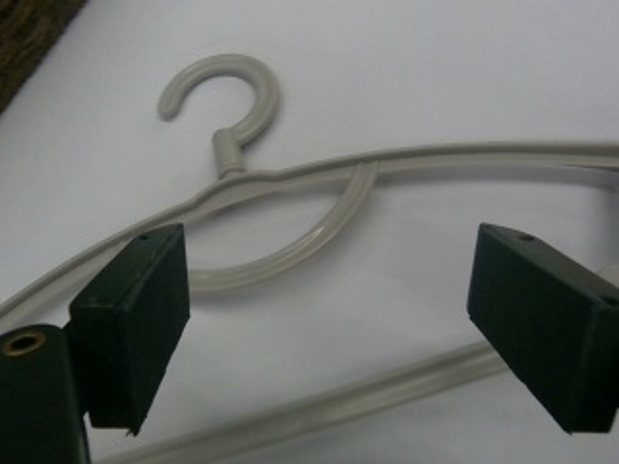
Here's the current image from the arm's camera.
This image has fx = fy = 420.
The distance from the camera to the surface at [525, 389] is 15.8 cm.
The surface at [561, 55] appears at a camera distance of 20.6 cm.
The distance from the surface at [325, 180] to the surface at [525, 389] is 11.1 cm.
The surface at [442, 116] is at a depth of 20.2 cm.
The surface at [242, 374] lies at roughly 17.1 cm from the camera.
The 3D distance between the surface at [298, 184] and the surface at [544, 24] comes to 15.0 cm.
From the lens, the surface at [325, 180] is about 18.4 cm away.
